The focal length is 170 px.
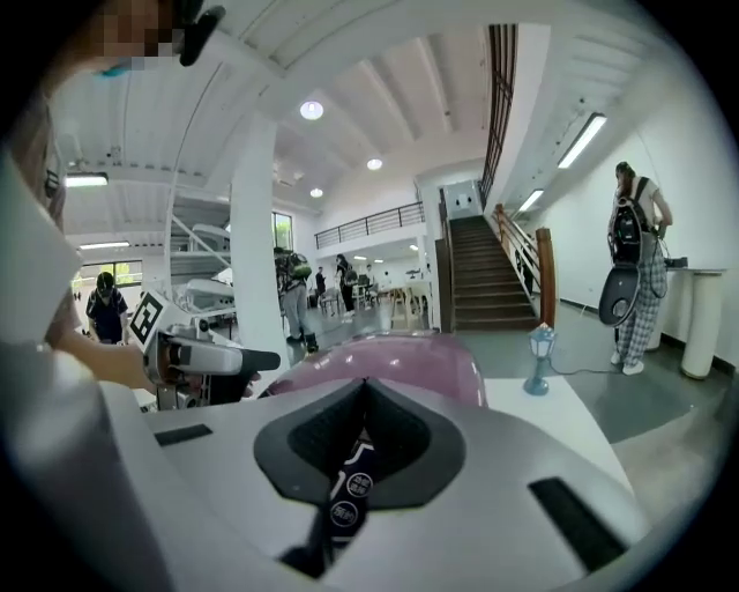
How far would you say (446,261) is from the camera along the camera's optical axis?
2.220 meters

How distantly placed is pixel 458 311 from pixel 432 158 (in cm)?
631.6

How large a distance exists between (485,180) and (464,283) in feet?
11.880

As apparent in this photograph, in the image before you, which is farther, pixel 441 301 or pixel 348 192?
pixel 348 192

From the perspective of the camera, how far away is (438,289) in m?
2.283

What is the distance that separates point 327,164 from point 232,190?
21.950 feet

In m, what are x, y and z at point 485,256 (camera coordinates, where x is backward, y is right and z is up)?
(-3.311, 2.506, 0.798)

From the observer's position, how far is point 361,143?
5356mm

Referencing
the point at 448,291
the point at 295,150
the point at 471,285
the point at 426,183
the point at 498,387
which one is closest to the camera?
the point at 498,387

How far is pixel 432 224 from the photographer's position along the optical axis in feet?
7.417

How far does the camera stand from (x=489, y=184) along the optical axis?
3.759 meters

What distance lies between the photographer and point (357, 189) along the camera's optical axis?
7095 millimetres

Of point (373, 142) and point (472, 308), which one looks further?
point (373, 142)

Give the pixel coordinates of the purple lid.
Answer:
(386, 360)

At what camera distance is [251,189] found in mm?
1024

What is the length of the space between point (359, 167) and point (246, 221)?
7605mm

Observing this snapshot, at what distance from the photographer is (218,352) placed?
0.124 meters

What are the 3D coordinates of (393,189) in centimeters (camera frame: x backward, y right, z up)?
(-650.5, 98.8, 426.7)
